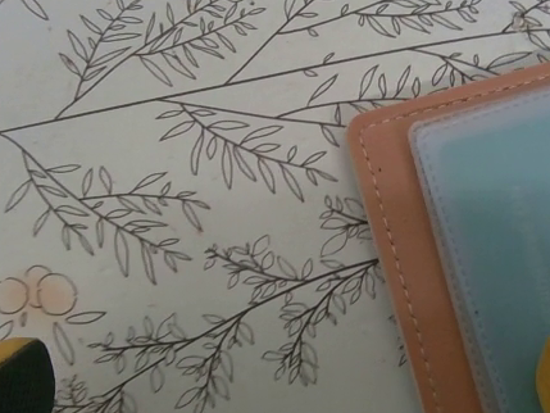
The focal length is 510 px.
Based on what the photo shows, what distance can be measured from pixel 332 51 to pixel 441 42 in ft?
0.080

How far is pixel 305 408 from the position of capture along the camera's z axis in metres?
0.108

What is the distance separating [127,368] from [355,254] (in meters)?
0.055

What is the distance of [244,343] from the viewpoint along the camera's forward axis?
4.33 inches

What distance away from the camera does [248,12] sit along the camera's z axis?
113mm

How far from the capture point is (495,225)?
0.325 feet

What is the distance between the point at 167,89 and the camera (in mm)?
114

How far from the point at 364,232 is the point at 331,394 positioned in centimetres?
3.5

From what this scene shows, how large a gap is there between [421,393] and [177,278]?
5.6 centimetres

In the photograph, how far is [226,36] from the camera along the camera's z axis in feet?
0.371

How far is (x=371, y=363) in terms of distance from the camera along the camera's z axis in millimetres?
108

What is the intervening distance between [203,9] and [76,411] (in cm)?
9.3

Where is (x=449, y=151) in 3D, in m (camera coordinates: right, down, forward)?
(0.035, -0.011, 0.101)

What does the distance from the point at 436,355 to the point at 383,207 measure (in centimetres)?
3.2

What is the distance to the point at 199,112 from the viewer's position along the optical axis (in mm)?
113

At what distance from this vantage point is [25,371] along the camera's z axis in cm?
8.9

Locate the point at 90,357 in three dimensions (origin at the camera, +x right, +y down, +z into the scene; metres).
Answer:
(-0.040, 0.033, 0.112)

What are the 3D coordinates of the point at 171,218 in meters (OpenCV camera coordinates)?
(-0.023, 0.003, 0.112)
